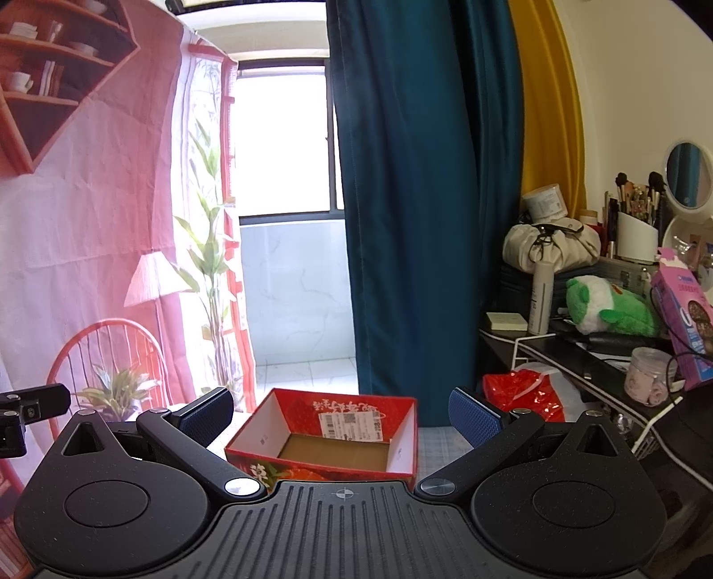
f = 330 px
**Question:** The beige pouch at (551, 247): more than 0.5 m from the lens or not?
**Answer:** Yes.

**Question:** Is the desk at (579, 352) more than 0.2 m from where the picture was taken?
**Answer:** Yes.

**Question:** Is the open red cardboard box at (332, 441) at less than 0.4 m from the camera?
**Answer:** No.

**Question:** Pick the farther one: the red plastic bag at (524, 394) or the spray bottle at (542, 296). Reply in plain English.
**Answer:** the spray bottle

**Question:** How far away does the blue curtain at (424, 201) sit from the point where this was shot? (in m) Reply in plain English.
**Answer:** That's 0.61 m.

